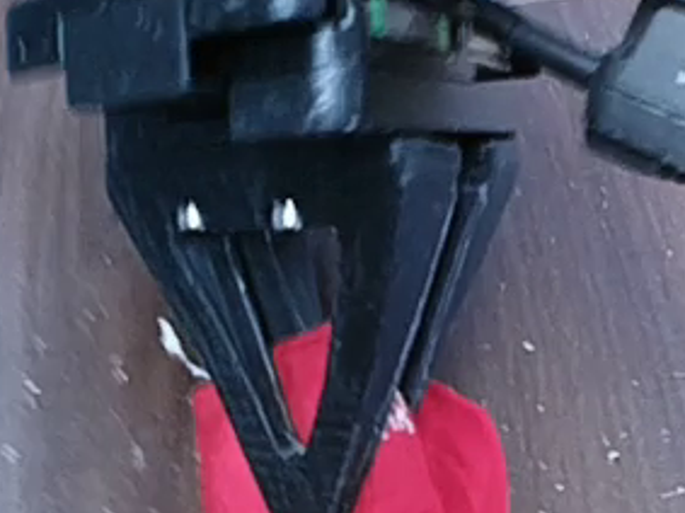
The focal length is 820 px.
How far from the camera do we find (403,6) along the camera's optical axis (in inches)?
4.79

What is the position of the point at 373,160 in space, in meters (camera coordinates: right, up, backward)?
(0.005, 0.015, -0.127)

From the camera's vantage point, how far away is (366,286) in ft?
0.447

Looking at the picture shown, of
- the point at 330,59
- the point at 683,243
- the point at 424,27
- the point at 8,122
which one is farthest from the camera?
the point at 683,243

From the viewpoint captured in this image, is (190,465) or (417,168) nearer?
(417,168)

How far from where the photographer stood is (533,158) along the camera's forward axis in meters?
0.265

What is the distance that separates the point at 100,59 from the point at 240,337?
6.0cm

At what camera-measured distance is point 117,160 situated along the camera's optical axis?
153 millimetres

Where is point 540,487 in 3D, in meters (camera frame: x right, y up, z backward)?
(0.053, -0.060, -0.208)

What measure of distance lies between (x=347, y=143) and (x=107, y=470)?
9.7 centimetres

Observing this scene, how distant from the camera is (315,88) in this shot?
4.25 inches

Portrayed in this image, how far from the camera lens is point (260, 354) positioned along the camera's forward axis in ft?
0.513

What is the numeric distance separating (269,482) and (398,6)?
9.1cm

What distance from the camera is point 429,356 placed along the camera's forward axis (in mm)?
157

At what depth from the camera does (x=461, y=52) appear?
0.141 metres

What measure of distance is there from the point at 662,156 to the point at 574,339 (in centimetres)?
13.2

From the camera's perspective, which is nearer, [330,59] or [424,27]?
[330,59]

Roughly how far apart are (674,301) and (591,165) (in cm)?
5.3

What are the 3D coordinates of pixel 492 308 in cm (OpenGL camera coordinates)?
(4.2, -1.5, -23.0)

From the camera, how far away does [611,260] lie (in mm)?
255

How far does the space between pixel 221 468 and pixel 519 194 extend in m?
0.136

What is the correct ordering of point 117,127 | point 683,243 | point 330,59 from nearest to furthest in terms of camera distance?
point 330,59, point 117,127, point 683,243

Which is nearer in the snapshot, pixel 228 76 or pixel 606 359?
pixel 228 76
